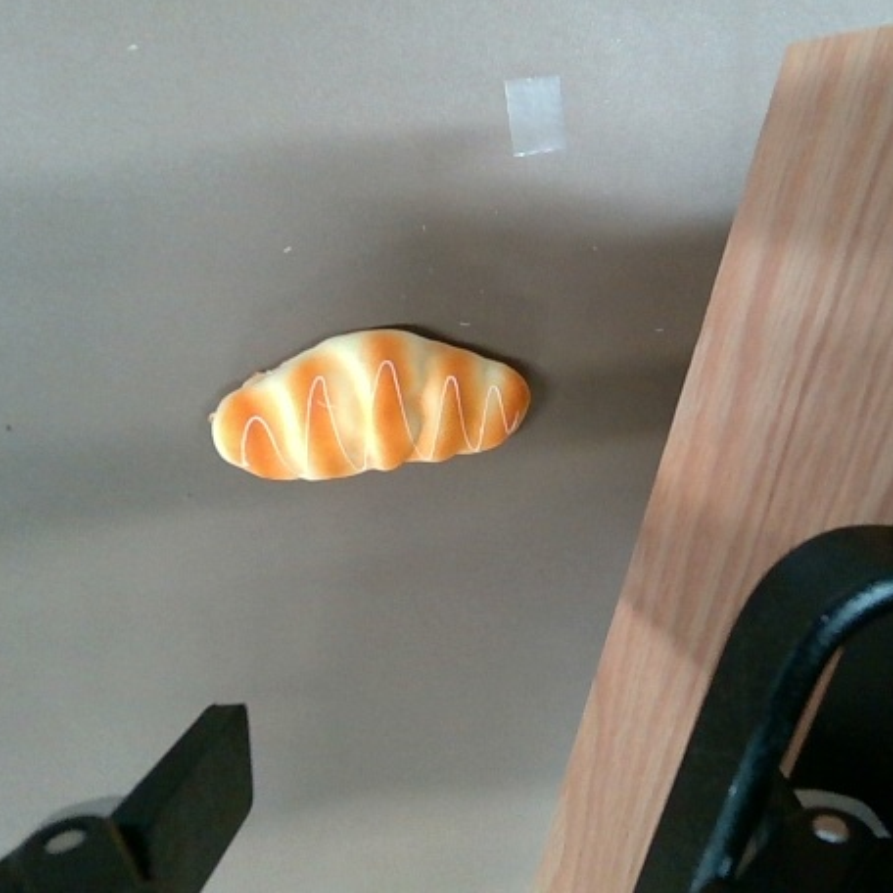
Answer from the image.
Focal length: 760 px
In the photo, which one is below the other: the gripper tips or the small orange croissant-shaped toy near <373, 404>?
In the photo, the gripper tips are below the small orange croissant-shaped toy near <373, 404>.
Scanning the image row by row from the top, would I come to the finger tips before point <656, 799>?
Yes.
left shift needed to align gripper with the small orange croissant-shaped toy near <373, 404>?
yes
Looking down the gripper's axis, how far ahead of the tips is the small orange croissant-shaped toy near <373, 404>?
Estimated 16 cm.
